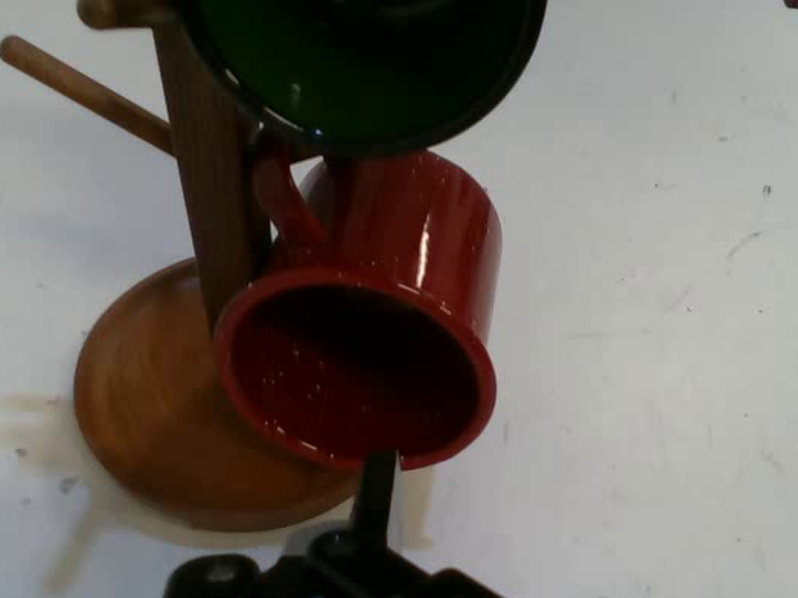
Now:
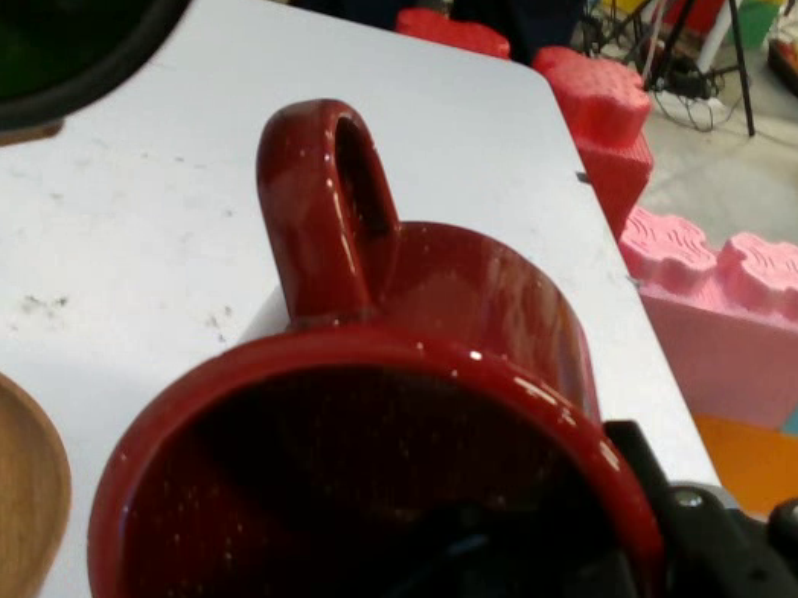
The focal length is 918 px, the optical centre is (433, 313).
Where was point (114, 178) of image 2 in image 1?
hidden
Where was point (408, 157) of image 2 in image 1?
[618, 13]
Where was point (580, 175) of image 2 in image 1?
[788, 1]
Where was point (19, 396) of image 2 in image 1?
hidden
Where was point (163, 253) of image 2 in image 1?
hidden
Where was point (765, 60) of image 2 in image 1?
out of view
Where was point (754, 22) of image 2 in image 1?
out of view
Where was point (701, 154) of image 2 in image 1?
out of view
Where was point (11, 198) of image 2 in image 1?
hidden
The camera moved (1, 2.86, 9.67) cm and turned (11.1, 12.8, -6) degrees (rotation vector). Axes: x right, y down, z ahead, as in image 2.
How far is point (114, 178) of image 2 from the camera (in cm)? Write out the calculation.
In image 1: hidden, so can't triangulate
Depth by eye ≈ 48.8 cm
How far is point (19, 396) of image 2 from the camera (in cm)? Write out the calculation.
In image 1: hidden, so can't triangulate
Depth by eye ≈ 33.1 cm
